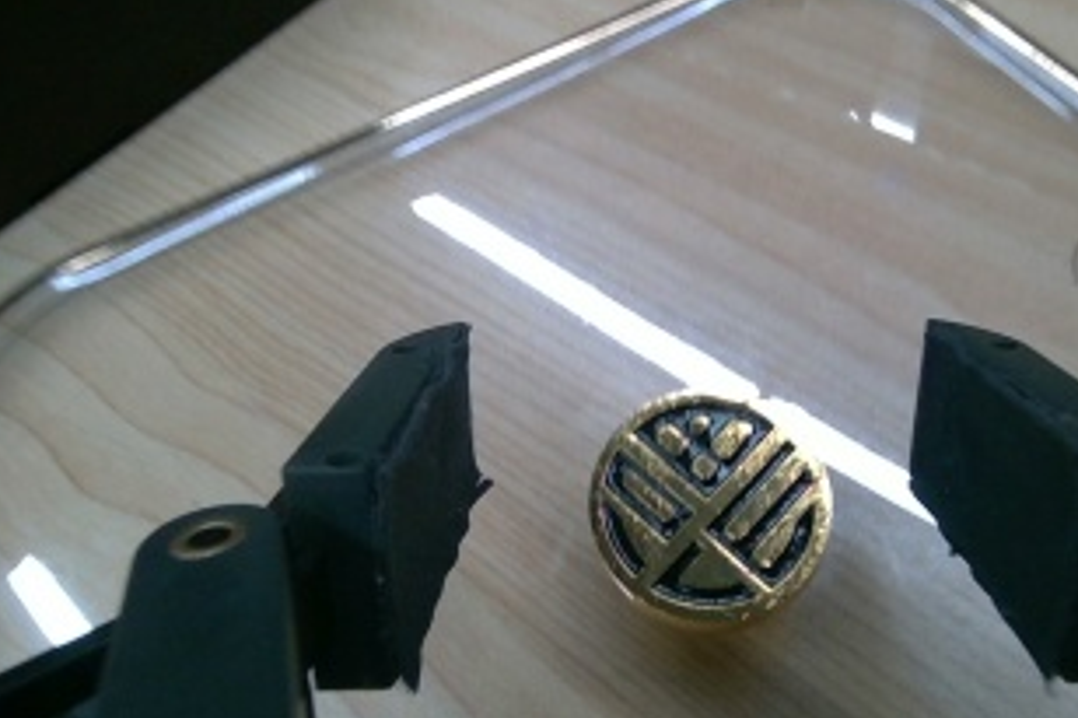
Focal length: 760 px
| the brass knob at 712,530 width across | 3.2 cm |
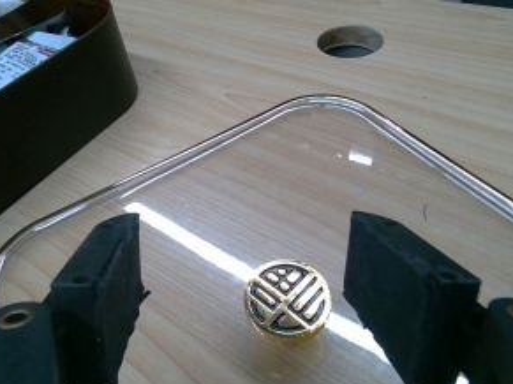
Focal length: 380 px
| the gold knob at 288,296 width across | 3.3 cm |
